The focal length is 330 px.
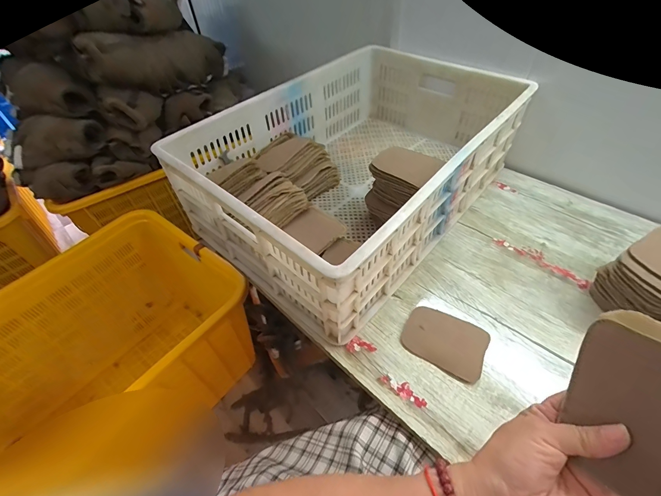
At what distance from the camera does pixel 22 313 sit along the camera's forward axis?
90.1cm

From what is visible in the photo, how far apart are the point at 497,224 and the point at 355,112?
0.51 m

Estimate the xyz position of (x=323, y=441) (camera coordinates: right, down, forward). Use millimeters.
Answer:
(-9, 256, 432)

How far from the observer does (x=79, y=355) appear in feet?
3.40

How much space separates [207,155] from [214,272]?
752mm

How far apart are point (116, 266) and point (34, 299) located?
212mm

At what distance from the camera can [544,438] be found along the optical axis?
24.5 cm

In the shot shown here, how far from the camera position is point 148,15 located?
104.2 centimetres

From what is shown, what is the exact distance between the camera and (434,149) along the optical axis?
2.718 ft

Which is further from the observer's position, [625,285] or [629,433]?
[625,285]

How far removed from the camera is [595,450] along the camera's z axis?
0.24 m

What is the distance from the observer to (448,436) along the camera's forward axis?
40.1 cm

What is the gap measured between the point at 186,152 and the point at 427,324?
507 millimetres

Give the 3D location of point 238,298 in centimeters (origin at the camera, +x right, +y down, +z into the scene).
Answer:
(-20.7, 11.3, 73.3)

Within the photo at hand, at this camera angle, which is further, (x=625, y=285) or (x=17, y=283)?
(x=17, y=283)

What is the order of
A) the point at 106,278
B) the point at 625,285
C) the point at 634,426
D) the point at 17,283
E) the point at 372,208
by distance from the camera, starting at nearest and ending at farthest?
the point at 634,426 → the point at 625,285 → the point at 372,208 → the point at 17,283 → the point at 106,278

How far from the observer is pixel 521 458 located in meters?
0.24

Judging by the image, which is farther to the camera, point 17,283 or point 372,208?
point 17,283

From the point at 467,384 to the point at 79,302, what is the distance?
1.12 meters

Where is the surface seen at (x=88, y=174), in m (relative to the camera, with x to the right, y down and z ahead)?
(-0.855, -0.261, 1.151)

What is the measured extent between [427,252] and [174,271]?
3.186ft

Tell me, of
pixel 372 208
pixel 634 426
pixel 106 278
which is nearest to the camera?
pixel 634 426

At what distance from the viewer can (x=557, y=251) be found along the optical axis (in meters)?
0.60
